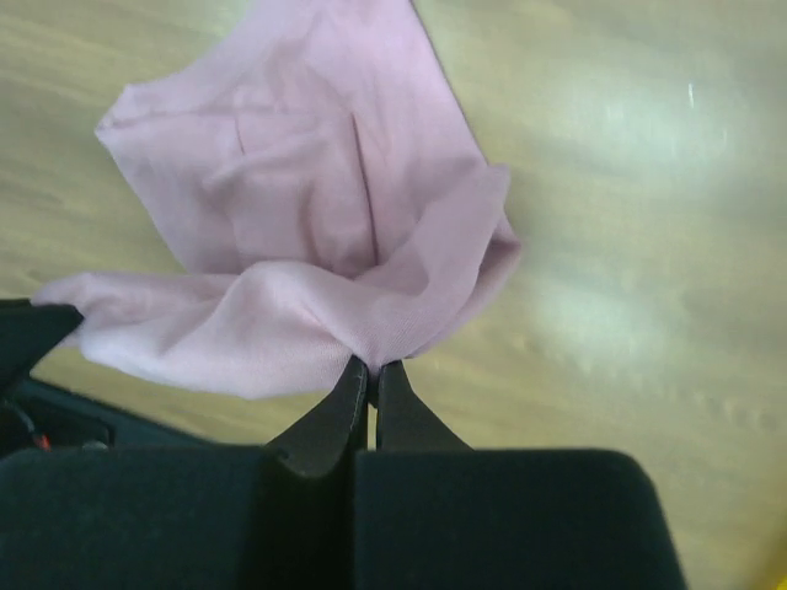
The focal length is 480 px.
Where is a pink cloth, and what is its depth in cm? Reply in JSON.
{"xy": [308, 166], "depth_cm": 33.3}
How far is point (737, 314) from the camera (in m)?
0.33
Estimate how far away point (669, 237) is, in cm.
31.9
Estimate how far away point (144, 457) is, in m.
0.03
